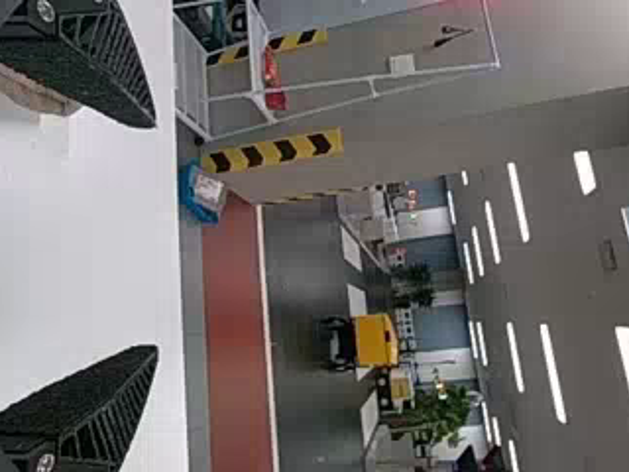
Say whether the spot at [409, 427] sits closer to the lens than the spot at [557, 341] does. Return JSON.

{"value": false}

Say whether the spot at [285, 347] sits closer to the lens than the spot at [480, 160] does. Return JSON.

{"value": false}

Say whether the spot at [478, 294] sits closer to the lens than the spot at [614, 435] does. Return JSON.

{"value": false}

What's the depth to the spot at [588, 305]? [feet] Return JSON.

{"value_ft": 13.7}

